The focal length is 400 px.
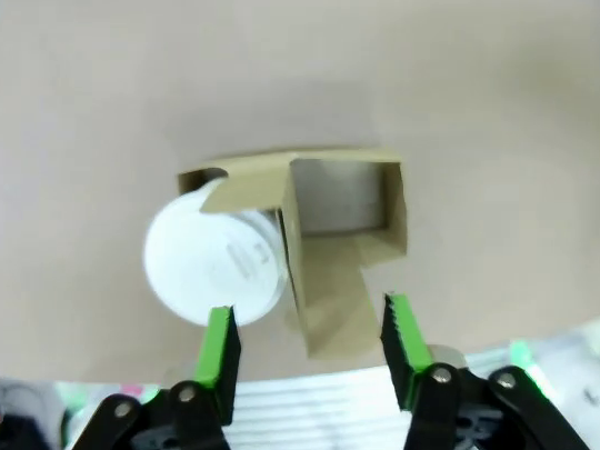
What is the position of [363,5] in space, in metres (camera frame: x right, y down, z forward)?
(0.063, -0.214, 0.349)

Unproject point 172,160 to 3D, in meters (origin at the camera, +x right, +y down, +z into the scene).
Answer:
(-0.128, -0.065, 0.389)

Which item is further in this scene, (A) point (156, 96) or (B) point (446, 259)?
(B) point (446, 259)

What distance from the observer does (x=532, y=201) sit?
0.402 metres

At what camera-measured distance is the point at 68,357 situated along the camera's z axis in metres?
0.454

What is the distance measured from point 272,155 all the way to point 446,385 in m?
0.312

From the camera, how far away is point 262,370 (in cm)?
45.7

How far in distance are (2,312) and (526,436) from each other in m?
0.590

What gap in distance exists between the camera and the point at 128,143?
38.4cm

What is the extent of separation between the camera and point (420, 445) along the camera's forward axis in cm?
7.6

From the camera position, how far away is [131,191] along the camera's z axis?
0.397 m

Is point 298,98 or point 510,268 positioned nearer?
point 298,98

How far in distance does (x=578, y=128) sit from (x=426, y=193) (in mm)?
209

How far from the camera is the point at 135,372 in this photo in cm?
45.9

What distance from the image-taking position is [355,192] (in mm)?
400

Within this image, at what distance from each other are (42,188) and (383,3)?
16.44 inches

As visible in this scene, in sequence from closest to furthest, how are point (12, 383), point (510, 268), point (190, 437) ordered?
point (190, 437) < point (510, 268) < point (12, 383)

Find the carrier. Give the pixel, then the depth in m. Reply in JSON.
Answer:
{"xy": [395, 215], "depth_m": 0.387}
